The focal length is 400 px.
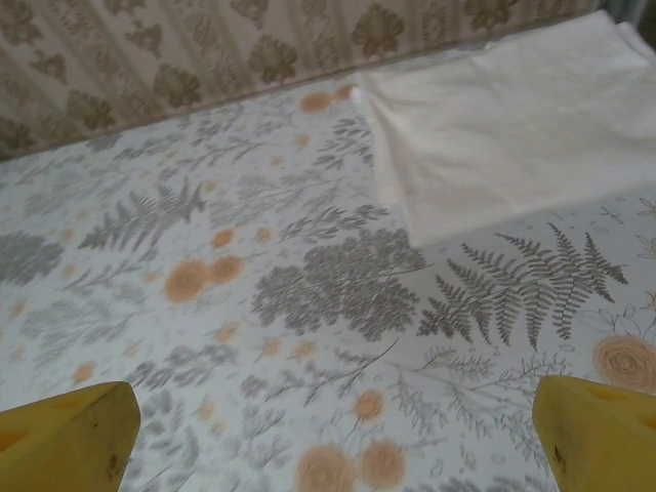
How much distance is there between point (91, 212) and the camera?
0.48m

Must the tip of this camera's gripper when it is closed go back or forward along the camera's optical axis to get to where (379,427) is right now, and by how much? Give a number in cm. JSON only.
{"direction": "forward", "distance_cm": 18.4}

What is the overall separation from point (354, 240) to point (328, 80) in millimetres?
255

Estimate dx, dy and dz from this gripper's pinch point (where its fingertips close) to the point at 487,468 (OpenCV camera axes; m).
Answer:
(0.097, 0.105, 0.156)

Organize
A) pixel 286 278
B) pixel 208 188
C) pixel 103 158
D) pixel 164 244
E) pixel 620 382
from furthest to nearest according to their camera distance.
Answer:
1. pixel 103 158
2. pixel 208 188
3. pixel 164 244
4. pixel 286 278
5. pixel 620 382

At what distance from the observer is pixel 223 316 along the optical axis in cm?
35.7

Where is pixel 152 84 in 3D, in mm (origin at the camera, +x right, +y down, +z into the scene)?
(-247, -222, 547)

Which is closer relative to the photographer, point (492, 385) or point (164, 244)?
point (492, 385)

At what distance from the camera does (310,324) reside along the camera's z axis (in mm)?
333

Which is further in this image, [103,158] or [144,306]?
[103,158]

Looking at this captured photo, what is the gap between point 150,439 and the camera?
1.018ft

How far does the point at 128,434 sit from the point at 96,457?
0.44 inches

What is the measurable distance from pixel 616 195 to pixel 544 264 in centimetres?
8.9

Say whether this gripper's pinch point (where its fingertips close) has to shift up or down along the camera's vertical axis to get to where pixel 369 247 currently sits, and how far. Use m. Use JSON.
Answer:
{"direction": "up", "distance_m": 0.034}

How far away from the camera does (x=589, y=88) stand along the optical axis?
1.248ft

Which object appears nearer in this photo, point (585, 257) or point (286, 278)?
point (585, 257)

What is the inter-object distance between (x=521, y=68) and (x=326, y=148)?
8.75 inches

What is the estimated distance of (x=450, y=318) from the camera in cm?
30.7

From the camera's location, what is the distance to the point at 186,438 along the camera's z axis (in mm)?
304

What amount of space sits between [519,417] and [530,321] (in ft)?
0.23

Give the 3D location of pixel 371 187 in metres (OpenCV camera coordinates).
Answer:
(0.040, -0.058, 0.399)

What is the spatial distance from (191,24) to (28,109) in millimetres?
286

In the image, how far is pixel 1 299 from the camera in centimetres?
43.7

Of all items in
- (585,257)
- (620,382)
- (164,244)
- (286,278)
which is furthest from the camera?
(164,244)

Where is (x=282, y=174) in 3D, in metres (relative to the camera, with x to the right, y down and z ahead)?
(-0.053, -0.078, 0.439)

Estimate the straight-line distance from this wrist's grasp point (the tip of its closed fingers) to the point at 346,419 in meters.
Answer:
0.21

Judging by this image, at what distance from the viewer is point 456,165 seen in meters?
0.37
